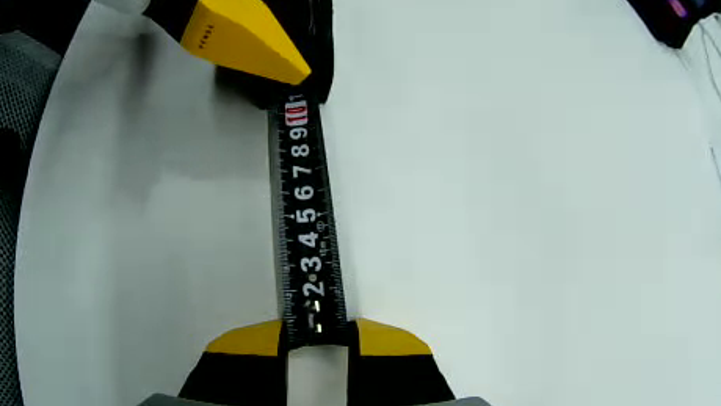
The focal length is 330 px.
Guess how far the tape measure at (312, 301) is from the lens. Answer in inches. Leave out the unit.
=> 4.3
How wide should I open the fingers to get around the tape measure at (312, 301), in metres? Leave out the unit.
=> 0.022
